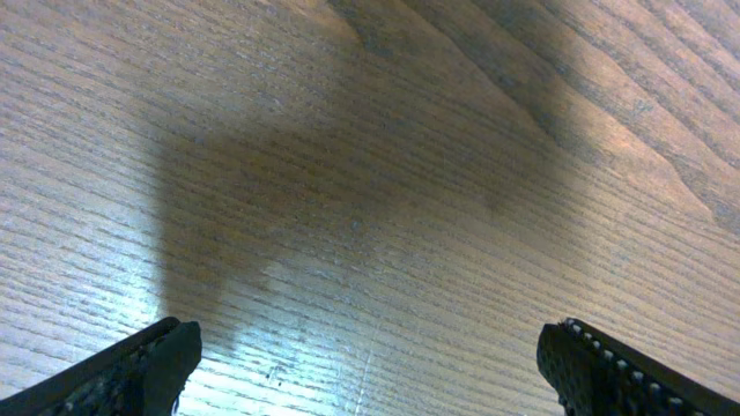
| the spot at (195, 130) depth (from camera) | 11.2 centimetres |
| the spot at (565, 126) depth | 13.6 centimetres |
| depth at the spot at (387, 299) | 13.1 centimetres |
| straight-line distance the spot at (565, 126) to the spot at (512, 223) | 4.0 centimetres |
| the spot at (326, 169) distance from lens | 12.1 centimetres |
